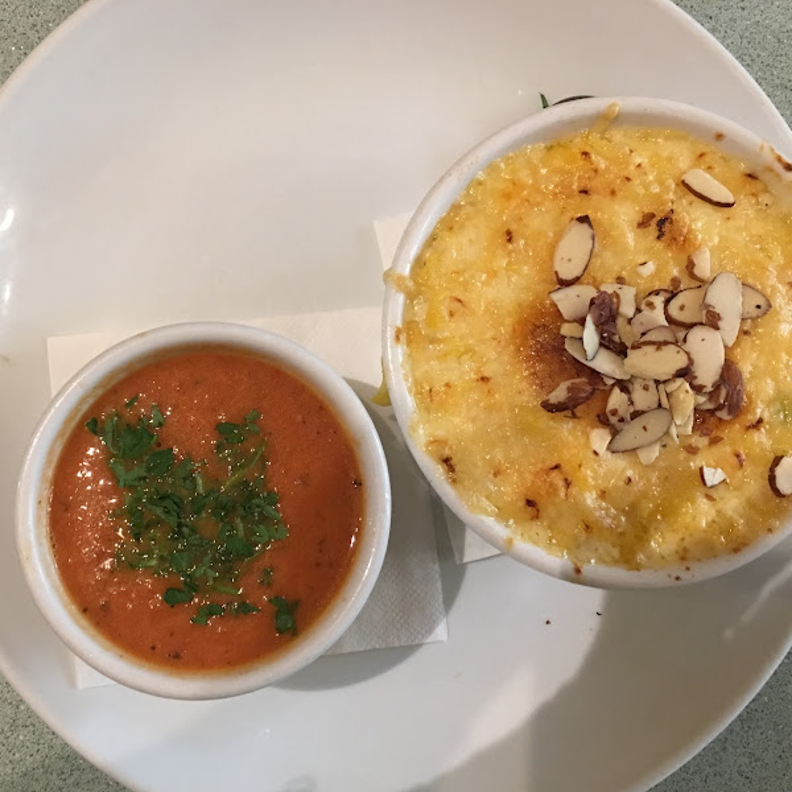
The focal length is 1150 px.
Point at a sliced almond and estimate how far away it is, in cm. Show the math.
Position in the image: (724, 306)
Opposite edges: (722, 272), (725, 345)
Size in the image = sqrt((725 - 722)^2 + (345 - 272)^2) = 73 px
Actual size: about 1.8 cm
Depth = focal length * actual size / size in the image = 1150 * 1.8 / 73 = 28.4 cm
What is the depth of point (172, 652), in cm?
28.4
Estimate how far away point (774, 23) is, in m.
0.36
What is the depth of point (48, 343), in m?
0.32
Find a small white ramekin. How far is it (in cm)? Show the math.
Position in the image: (42, 483)
Opposite edges: (34, 599), (367, 415)
Size in the image = sqrt((367 - 34)^2 + (599 - 415)^2) = 380 px
Actual size: about 9.4 cm
Depth = focal length * actual size / size in the image = 1150 * 9.4 / 380 = 28.4 cm
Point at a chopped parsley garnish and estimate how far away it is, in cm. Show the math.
Position in the image: (197, 512)
Opposite edges: (126, 404), (292, 634)
Size in the image = sqrt((292 - 126)^2 + (634 - 404)^2) = 284 px
Actual size: about 7.0 cm
Depth = focal length * actual size / size in the image = 1150 * 7.0 / 284 = 28.3 cm
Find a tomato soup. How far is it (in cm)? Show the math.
Position in the image: (205, 511)
Opposite edges: (133, 654), (279, 368)
Size in the image = sqrt((279 - 133)^2 + (654 - 368)^2) = 321 px
Actual size: about 8.0 cm
Depth = focal length * actual size / size in the image = 1150 * 8.0 / 321 = 28.7 cm
